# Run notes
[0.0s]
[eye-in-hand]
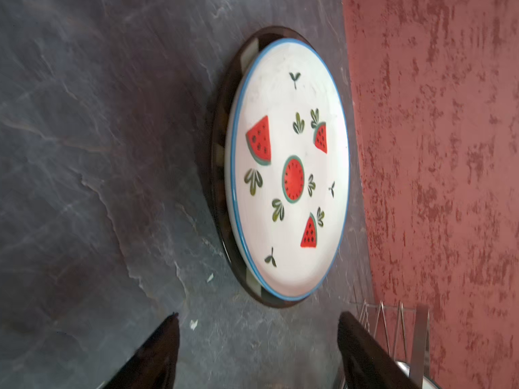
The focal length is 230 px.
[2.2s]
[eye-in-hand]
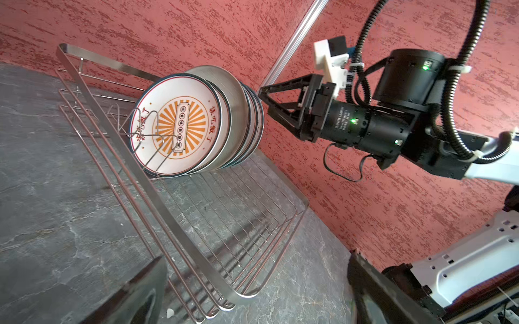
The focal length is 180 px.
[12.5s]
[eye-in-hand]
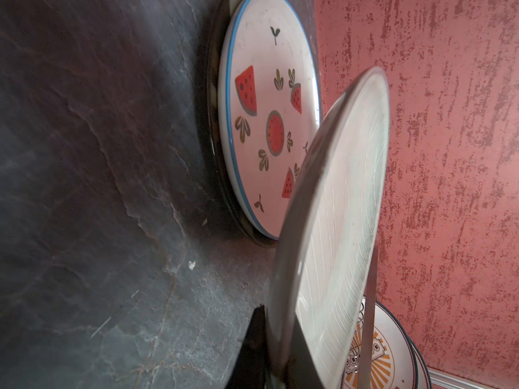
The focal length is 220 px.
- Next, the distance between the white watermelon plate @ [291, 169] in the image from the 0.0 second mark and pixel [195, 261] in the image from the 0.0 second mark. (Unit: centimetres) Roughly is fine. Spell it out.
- Eleven centimetres.
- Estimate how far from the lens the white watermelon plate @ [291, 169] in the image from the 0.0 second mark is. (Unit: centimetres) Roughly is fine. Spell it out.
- Twenty-one centimetres.
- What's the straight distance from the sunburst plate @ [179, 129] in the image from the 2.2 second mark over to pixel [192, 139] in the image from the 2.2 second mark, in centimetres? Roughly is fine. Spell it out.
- Three centimetres.
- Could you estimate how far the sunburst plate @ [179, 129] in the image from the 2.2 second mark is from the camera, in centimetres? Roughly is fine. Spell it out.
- Thirty-three centimetres.
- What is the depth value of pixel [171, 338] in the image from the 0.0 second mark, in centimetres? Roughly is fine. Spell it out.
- Eight centimetres.
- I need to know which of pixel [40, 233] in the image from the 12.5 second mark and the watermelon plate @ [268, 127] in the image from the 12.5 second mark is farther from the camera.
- The watermelon plate @ [268, 127] in the image from the 12.5 second mark.
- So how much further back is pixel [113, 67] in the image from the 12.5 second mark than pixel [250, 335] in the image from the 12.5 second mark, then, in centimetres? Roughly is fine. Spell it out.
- Three centimetres.
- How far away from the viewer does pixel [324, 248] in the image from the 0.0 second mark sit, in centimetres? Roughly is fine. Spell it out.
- Twenty-five centimetres.
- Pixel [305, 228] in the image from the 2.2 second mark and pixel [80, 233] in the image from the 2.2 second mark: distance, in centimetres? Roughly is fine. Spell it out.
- Fifty-one centimetres.
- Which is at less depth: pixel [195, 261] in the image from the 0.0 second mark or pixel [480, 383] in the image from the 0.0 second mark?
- Pixel [195, 261] in the image from the 0.0 second mark.
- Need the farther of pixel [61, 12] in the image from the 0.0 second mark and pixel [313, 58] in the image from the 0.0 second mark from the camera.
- Pixel [313, 58] in the image from the 0.0 second mark.
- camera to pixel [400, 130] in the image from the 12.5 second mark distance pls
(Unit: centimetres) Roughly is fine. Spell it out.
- Forty-two centimetres.
